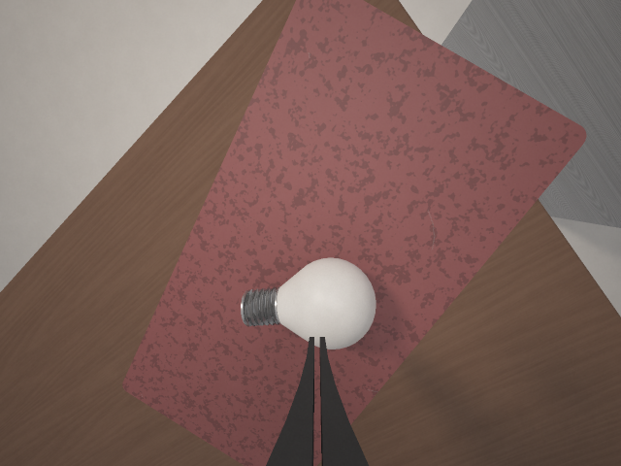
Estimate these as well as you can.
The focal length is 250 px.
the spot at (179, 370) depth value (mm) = 235
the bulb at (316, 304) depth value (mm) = 140
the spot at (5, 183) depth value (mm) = 1106
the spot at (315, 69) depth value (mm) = 167
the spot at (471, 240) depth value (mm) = 175
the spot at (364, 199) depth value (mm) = 179
